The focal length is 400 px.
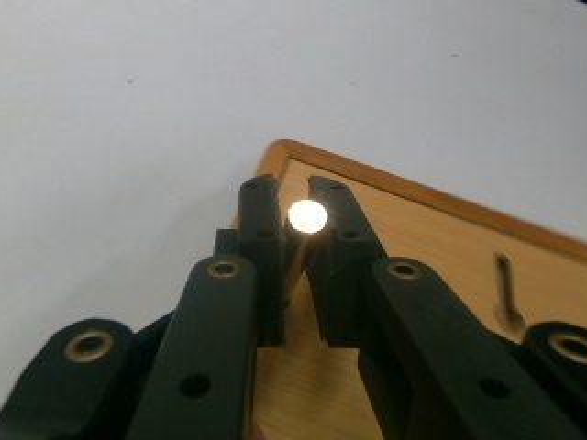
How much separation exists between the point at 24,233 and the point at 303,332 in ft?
0.365

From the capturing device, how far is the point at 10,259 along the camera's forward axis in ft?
0.448

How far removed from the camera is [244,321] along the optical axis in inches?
2.46

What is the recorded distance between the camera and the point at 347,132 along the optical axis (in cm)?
20.7

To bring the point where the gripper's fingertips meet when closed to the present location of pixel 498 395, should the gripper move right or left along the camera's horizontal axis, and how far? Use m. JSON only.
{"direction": "right", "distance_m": 0.030}

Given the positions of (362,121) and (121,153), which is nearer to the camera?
(121,153)

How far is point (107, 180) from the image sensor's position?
164 mm

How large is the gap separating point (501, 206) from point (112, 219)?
0.572 feet

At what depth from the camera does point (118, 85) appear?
0.657ft

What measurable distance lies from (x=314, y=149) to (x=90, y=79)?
0.122 metres

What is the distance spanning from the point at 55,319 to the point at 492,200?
0.627 feet

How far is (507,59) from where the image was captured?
0.909 ft

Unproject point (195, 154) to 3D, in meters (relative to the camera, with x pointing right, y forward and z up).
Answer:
(-0.045, 0.181, 0.030)

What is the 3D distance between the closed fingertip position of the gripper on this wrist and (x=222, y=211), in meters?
0.064

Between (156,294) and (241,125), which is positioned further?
(241,125)

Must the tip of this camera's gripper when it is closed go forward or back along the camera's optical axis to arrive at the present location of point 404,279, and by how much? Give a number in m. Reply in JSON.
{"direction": "back", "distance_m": 0.033}

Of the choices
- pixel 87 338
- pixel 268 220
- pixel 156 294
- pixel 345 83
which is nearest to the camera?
pixel 87 338

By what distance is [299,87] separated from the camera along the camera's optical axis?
22.3 centimetres

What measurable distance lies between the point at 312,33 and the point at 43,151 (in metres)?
0.177

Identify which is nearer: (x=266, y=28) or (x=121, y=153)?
(x=121, y=153)

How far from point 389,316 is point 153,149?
14.5cm

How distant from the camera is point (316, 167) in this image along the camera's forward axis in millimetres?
183

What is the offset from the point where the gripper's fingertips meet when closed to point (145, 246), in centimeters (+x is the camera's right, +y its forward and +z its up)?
(-5.4, 4.2, -1.5)

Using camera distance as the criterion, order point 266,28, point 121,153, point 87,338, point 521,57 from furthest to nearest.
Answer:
point 521,57, point 266,28, point 121,153, point 87,338

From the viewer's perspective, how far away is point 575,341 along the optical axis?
0.065 meters

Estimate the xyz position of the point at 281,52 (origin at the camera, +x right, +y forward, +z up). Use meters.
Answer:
(-0.008, 0.240, 0.101)

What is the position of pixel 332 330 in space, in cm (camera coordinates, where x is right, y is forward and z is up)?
(0.8, 8.7, -2.4)
